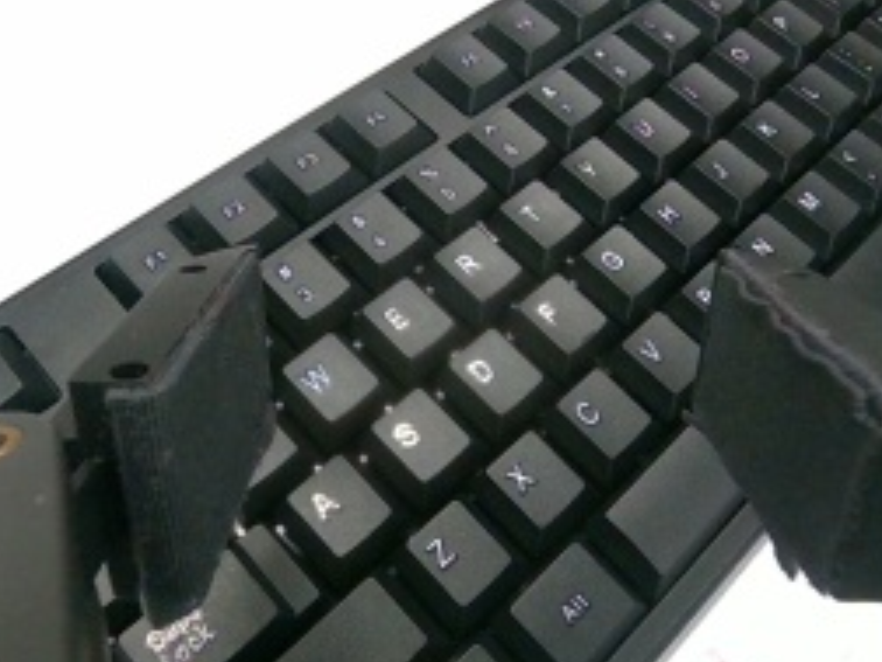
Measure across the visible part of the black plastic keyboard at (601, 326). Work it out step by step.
Actual size ≈ 13.1 cm
Endpoints: (427, 43), (742, 553)
Size in pixels = √((742 − 427)² + (553 − 43)²) = 599 px
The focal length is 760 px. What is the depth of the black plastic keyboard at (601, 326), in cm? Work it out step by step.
Distance from the camera = focal length × actual size / size in pixels = 760 × 13.1 / 599 = 16.6 cm
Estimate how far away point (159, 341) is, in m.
0.083
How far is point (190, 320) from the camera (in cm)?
8.7
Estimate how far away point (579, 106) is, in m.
0.171
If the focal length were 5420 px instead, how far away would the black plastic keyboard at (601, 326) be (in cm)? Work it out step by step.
Distance from the camera = focal length × actual size / size in pixels = 5420 × 13.1 / 599 = 118.5 cm
